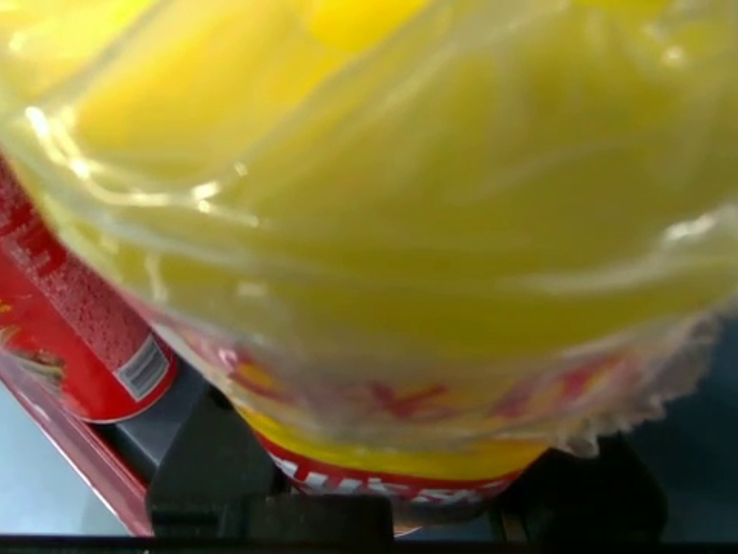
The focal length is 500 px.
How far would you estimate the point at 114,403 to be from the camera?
22.4 cm

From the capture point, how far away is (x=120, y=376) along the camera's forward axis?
0.709 ft

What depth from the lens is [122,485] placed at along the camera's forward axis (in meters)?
0.234

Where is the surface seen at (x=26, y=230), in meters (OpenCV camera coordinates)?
(-0.107, -0.015, 0.152)

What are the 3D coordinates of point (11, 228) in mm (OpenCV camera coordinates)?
(-110, -15, 148)

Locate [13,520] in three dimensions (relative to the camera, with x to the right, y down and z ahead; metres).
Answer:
(-0.754, 0.517, 1.019)

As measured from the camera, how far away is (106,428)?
244 millimetres

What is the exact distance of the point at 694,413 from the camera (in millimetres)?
262

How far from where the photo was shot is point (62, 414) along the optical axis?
0.835ft

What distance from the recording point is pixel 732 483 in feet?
0.795

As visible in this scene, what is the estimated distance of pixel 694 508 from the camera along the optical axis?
9.24 inches

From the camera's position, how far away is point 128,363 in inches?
8.48

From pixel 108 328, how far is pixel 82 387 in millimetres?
34
